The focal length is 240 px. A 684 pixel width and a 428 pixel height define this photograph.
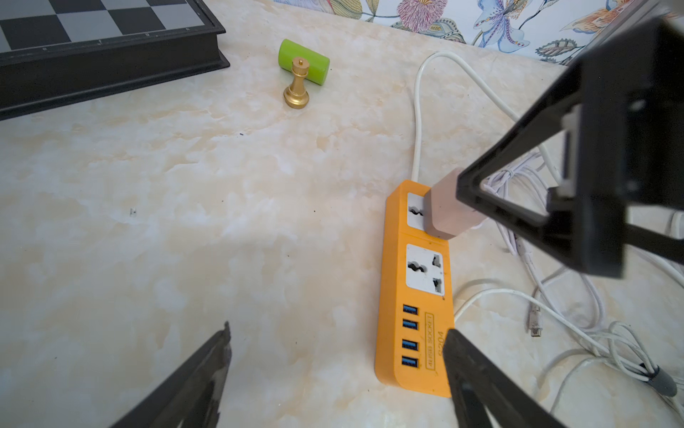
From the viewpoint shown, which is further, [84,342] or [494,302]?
[494,302]

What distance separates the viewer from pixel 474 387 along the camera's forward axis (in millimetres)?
75

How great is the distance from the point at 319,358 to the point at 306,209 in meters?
0.114

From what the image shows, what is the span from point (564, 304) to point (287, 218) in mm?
301

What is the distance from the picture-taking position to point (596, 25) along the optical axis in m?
0.535

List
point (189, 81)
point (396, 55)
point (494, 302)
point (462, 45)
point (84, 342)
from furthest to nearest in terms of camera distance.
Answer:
point (462, 45)
point (396, 55)
point (189, 81)
point (494, 302)
point (84, 342)

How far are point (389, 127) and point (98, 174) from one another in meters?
0.291

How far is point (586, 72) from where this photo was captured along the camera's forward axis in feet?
0.211

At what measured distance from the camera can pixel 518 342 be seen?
0.723 ft

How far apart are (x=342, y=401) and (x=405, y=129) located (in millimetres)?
279

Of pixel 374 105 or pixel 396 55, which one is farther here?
pixel 396 55

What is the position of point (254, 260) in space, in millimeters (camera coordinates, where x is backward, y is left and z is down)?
(-193, 67, 39)

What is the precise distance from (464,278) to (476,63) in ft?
1.340

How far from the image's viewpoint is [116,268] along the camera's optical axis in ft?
0.548

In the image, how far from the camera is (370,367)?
18.0 centimetres

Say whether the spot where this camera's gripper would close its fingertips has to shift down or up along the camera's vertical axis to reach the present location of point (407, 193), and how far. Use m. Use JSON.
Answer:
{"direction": "up", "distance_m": 0.063}

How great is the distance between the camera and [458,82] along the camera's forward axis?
0.401 meters

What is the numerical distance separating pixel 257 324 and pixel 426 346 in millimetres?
120

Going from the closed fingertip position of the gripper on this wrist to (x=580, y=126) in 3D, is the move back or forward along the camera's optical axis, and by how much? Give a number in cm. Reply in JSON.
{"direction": "back", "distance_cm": 3.0}

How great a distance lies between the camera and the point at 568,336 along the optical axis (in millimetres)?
237

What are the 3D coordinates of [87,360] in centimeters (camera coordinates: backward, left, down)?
(-14.4, 15.1, 8.5)

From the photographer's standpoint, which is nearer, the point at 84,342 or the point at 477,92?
the point at 84,342

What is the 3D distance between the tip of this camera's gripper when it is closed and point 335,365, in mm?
98

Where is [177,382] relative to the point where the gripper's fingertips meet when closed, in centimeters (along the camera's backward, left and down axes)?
(2.7, 4.6, -0.4)

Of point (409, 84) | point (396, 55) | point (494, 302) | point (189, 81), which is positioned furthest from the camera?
point (396, 55)

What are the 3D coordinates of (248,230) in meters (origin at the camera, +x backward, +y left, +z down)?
(-0.202, 0.076, 0.017)

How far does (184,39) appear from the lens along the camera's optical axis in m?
0.237
